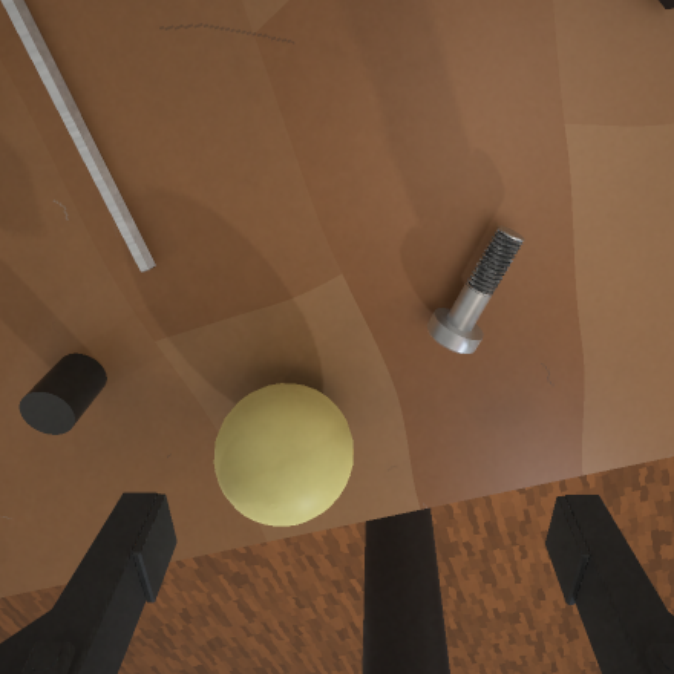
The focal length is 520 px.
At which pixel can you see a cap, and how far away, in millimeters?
(63, 394), 150 millimeters

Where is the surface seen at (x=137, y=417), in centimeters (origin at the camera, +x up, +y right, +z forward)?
(-2.6, -6.5, 17.7)

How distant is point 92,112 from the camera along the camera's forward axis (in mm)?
129

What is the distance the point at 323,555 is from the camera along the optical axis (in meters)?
1.42

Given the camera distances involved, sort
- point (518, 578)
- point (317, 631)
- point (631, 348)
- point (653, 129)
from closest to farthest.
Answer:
point (653, 129), point (631, 348), point (518, 578), point (317, 631)

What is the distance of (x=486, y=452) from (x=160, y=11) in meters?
0.16

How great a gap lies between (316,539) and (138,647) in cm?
75.7

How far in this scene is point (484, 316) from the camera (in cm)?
15.0

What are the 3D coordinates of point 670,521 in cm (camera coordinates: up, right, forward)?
(-46.4, 84.0, 128.6)

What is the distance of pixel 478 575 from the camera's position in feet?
4.69

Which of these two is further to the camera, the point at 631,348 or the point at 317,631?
the point at 317,631

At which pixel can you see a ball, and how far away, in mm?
(284, 454), 134 mm

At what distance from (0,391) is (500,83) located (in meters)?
0.17

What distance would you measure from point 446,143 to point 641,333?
8.1 cm

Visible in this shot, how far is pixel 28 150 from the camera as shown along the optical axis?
0.442ft

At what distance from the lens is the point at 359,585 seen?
1.48 meters

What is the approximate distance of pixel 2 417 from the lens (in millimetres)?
180

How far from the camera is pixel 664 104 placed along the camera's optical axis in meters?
0.12

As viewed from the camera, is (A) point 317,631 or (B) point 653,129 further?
(A) point 317,631

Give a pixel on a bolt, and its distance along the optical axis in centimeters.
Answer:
[475,296], 13.4 centimeters
